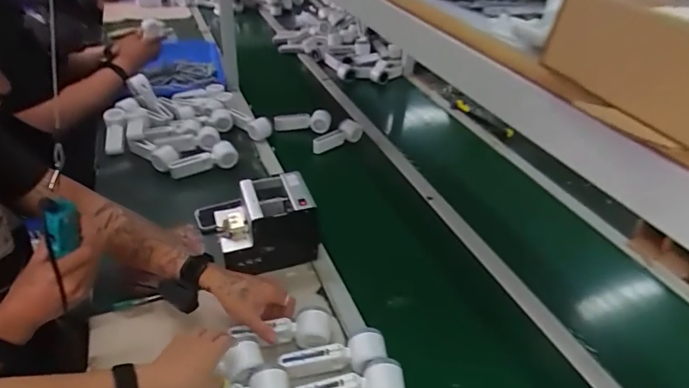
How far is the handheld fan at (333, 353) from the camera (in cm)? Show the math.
Endpoints: (287, 372), (384, 341)
True span ≈ 16.2 cm
Span in the image = √((384 − 287)² + (372 − 341)²) = 102 px
Focal length ≈ 440 px
Depth = focal length × true span ÷ span in the image = 440 × 16.2 ÷ 102 = 69.9 cm
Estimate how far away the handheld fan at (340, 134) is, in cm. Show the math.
Endpoints: (312, 144), (362, 127)
True span ≈ 15.0 cm
Span in the image = √((362 − 312)² + (144 − 127)²) = 53 px
Depth = focal length × true span ÷ span in the image = 440 × 15.0 ÷ 53 = 124.5 cm
